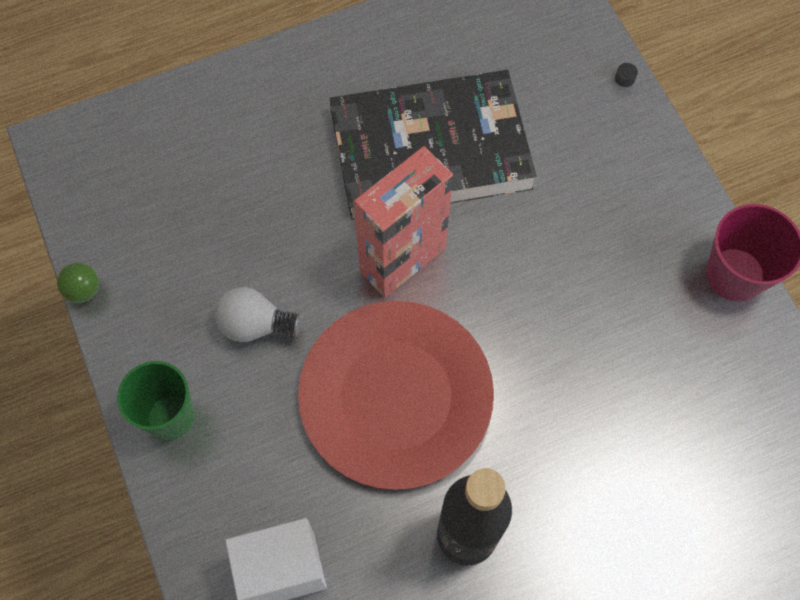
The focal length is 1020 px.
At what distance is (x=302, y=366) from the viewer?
1.068m

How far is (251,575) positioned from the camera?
90.6cm

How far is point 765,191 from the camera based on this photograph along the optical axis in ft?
6.755

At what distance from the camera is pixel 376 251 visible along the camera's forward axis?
100.3 centimetres

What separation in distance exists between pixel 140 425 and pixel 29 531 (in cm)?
98.4

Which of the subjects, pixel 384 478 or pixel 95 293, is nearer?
pixel 384 478

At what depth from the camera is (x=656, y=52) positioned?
85.88 inches

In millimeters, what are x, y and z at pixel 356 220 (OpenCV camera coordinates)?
(-42, -77, 987)

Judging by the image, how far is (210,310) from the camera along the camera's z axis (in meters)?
1.091

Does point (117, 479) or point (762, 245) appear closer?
point (762, 245)

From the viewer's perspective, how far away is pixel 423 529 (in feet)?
3.301

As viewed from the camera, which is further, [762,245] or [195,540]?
[762,245]

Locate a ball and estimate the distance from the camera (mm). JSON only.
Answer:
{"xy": [77, 282], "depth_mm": 1059}

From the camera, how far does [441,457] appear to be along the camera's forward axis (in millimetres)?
1020

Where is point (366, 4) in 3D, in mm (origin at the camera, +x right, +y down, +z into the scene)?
(-40, -357, 1238)

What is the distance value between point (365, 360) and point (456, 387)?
0.099 metres

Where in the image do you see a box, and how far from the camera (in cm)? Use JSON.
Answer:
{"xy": [403, 221], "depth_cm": 96.2}

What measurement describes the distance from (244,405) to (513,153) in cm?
39.9

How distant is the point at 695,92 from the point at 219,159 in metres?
1.313
